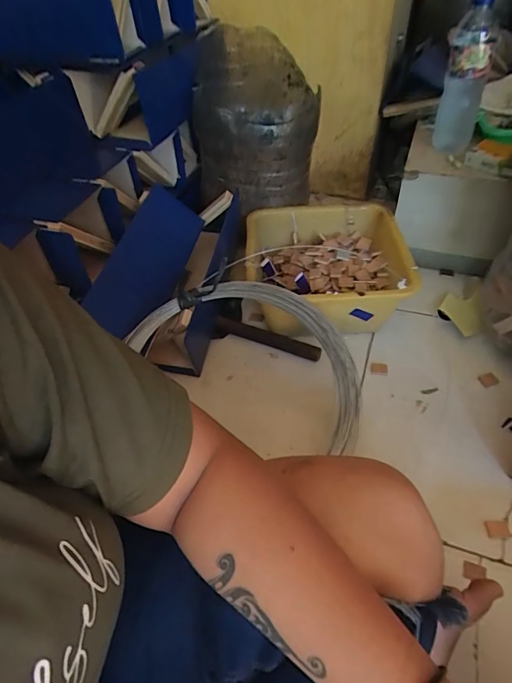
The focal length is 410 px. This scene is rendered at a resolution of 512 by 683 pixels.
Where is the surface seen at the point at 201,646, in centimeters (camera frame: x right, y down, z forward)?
(-4.1, 22.9, 30.6)

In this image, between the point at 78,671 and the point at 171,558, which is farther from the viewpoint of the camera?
the point at 171,558

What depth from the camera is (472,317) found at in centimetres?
70.7

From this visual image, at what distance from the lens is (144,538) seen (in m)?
0.320

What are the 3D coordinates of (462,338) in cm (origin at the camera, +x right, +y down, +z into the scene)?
(36.0, -0.5, 71.0)

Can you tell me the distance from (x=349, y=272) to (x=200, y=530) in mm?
558

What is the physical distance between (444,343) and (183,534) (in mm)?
594

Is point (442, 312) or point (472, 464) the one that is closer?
point (472, 464)

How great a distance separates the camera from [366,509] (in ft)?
1.040

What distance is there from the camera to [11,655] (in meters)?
0.160

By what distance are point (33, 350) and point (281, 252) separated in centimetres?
64.3

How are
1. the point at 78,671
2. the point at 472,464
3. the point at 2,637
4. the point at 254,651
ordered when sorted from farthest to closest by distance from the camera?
the point at 472,464, the point at 254,651, the point at 78,671, the point at 2,637

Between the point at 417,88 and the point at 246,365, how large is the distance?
70.5 centimetres

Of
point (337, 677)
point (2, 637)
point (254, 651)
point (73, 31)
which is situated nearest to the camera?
point (2, 637)

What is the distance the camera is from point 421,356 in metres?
0.692

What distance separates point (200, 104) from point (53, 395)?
720 millimetres

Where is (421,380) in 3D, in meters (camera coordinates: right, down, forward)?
(0.263, 0.062, 0.649)

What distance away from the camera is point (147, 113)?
0.690 meters

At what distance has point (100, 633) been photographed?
19.9 cm

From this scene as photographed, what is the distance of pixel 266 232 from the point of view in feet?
2.674

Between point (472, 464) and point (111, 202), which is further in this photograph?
point (111, 202)

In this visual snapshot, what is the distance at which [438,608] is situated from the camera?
295 mm

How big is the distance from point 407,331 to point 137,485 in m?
0.616
